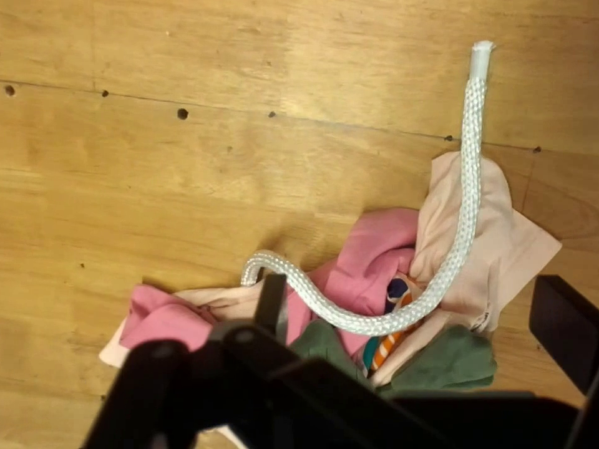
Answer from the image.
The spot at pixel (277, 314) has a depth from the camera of 0.128 metres.
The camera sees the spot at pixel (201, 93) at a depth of 0.388 metres.
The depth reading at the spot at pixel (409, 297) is 0.338 metres.
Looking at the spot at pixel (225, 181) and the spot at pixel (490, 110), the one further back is the spot at pixel (225, 181).
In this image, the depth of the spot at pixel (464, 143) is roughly 0.341 metres.
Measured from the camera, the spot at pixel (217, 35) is 0.374 metres away.
